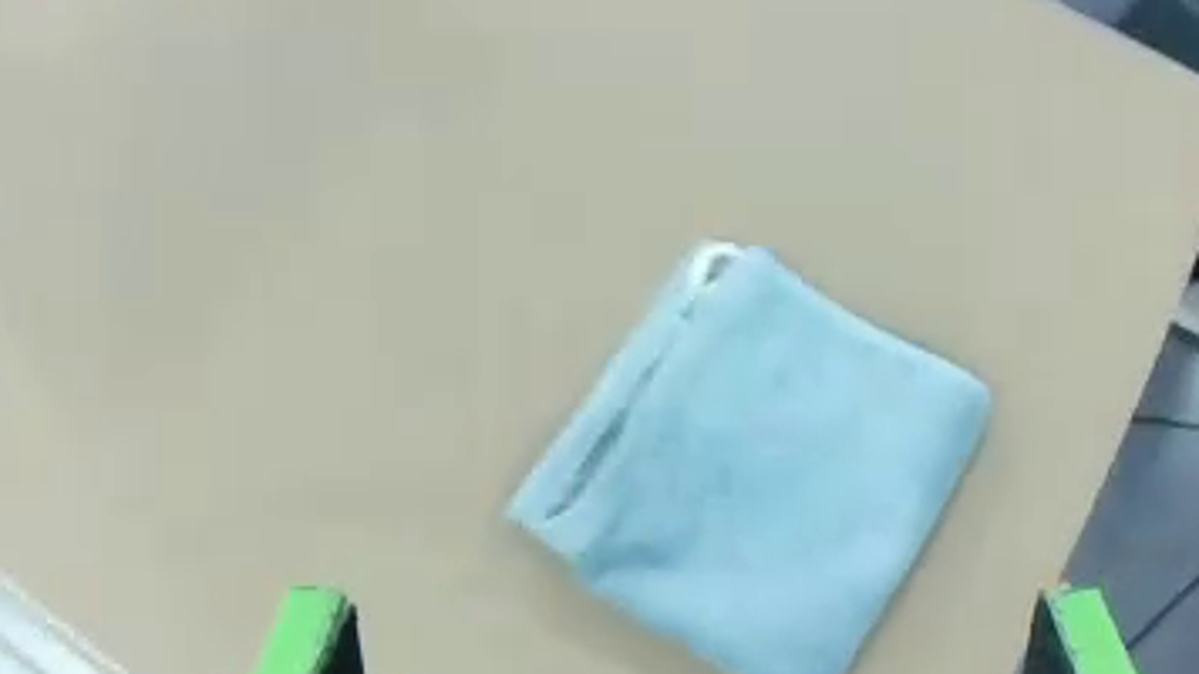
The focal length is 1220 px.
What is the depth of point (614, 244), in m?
0.654
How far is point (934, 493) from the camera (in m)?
0.585
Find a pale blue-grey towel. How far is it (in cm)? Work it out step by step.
Pixel: (759, 476)
Edge pixels: (653, 628), (850, 314)
Size in pixels = sqrt((850 - 653)^2 + (628 - 314)^2) = 371 px
Actual size: about 18.9 cm
Distance = focal length * actual size / size in pixels = 1220 * 18.9 / 371 = 62.2 cm
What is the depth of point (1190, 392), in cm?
151.1
